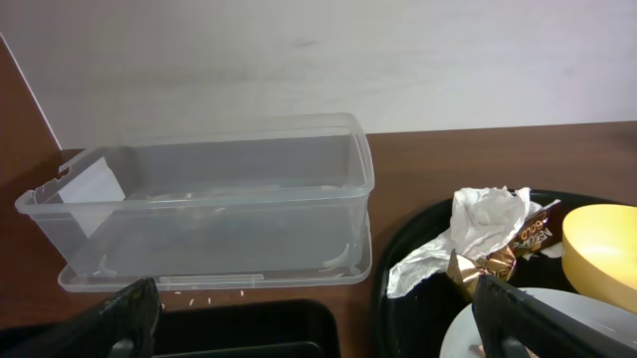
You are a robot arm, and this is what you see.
(1) how far do I still have to push forward to be even with the black tray located at (412, 318)
a. 11.9 centimetres
b. 21.2 centimetres
c. 37.8 centimetres
Solution: a
(2) The gripper should point straight at the black tray located at (412, 318). How far must it move in each in-plane direction?
a. 7.8 centimetres right; 14.9 centimetres down
b. 7.8 centimetres left; 14.9 centimetres up
c. 7.8 centimetres right; 14.9 centimetres up
d. 7.8 centimetres left; 14.9 centimetres down
Solution: a
